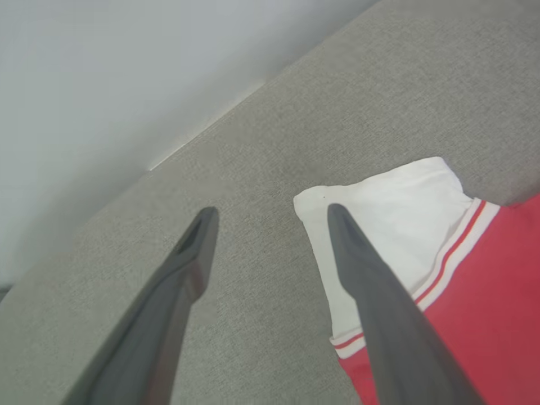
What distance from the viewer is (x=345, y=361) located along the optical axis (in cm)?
21.9

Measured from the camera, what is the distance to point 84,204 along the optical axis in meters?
0.482

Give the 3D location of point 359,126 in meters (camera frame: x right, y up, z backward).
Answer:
(0.085, 0.072, -0.254)

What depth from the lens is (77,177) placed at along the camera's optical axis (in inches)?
16.63

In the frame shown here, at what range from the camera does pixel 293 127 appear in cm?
27.4

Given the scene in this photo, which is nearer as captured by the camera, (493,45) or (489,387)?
(489,387)

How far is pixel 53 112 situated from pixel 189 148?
16.2cm

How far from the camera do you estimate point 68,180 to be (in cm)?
41.9

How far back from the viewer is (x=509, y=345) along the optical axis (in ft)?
0.638

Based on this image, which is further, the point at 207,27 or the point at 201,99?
the point at 201,99

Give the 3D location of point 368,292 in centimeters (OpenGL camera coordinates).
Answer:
(2.6, -2.4, -7.2)

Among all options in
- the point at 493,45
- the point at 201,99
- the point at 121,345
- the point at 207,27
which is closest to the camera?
the point at 121,345

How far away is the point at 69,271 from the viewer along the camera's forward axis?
316 mm

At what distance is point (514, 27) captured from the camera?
0.772 feet

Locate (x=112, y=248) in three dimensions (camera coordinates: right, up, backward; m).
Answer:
(-0.168, -0.049, -0.304)

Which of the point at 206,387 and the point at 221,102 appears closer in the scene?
the point at 206,387

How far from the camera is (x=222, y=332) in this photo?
0.815ft

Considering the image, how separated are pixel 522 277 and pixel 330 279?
150 millimetres

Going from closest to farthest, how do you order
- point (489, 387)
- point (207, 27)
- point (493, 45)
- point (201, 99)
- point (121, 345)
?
point (121, 345)
point (489, 387)
point (493, 45)
point (207, 27)
point (201, 99)

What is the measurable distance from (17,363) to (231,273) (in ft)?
0.908

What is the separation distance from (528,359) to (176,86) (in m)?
0.462

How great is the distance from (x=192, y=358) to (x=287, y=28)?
0.421m

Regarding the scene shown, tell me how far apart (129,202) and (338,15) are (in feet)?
1.318
